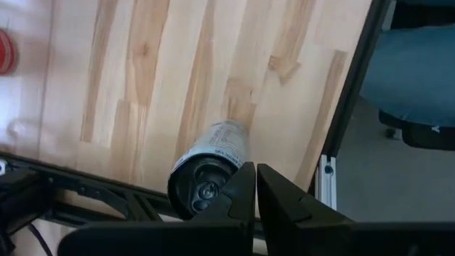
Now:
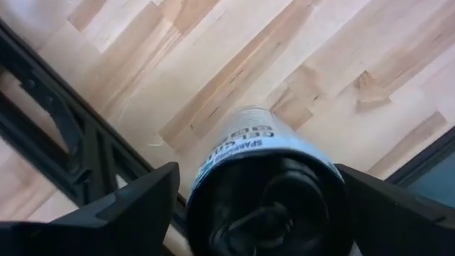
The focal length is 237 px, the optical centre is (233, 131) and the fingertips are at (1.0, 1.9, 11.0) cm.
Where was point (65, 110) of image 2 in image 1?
[109, 193]
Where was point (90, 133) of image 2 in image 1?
[130, 197]
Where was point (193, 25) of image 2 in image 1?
[150, 97]
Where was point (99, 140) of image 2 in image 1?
[137, 198]
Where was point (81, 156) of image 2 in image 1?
[131, 213]
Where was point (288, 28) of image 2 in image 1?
[205, 63]
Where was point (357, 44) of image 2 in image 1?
[254, 44]
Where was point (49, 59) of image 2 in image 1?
[83, 168]
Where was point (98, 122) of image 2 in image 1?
[131, 189]
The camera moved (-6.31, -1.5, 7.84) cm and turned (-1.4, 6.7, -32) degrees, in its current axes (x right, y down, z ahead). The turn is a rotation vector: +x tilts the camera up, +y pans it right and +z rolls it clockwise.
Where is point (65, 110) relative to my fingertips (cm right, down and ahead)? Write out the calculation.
Match in image 1: (109, 193)
Lens distortion: small
Corrected for the turn = (109, 193) rotated by (1.4, -6.7, 32) degrees = (59, 103)
Shift in y = 103 − 110 = -7 px, too small to triangulate
Estimated depth ≈ 19.8 cm
Right of the camera ≈ -14.3 cm
Down from the camera ≈ -1.8 cm
From the fingertips = (right, down, depth) − fingertips = (-14.3, -1.8, 19.8) − (1.0, 1.9, 11.0) = (-15.3, -3.7, 8.8) cm
Would the fingertips close on that exact spot? no
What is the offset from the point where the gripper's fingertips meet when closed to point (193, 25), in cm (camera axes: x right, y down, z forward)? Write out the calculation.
Match in image 1: (150, 97)
Lens distortion: small
Corrected for the turn = (150, 97) rotated by (1.4, -6.7, 32) degrees = (153, 41)
Shift in x = 153 − 193 = -40 px
Pixels from centre = 153 − 233 = -80 px
Depth = (focal length × move right − pixels from centre × move ahead) / shift = (237 × (-6.31) − (-80) × 7.84) / (-40) = (-1495.47 − (-627.2)) / (-40) = -868.27 / (-40) = 21.7 cm
Right of the camera = (x − centre x) × depth / focal length = (193 − 233) × 21.7 / 237 = -3.7 cm
Down from the camera = (y − centre y) × depth / focal length = (25 − 131) × 21.7 / 237 = -9.7 cm
From the fingertips = (right, down, depth) − fingertips = (-3.7, -9.7, 21.7) − (1.0, 1.9, 11.0) = (-4.7, -11.6, 10.7) cm
Would the fingertips close on that exact spot? no
